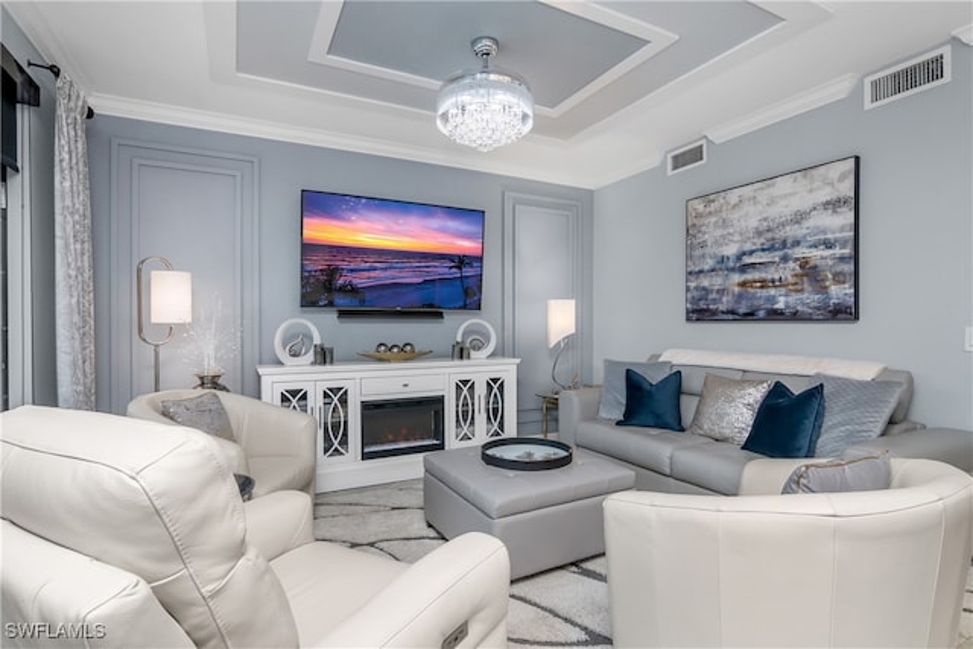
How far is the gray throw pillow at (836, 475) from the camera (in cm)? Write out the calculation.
Edge pixels: (786, 479), (891, 471)
Physical size ≈ 27.0 cm
Size in the image = √((891 - 786)² + (479 - 471)²) = 105 px
Focal length ≈ 510 px
Distance from the camera = focal length · physical size / size in the image = 510 · 27.0 / 105 = 131.1 cm
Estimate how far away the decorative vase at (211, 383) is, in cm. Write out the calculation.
Edge pixels: (195, 386), (230, 389)
Physical size ≈ 21.2 cm
Size in the image = √((230 - 195)² + (389 - 386)²) = 35 px
Distance from the camera = focal length · physical size / size in the image = 510 · 21.2 / 35 = 308.9 cm
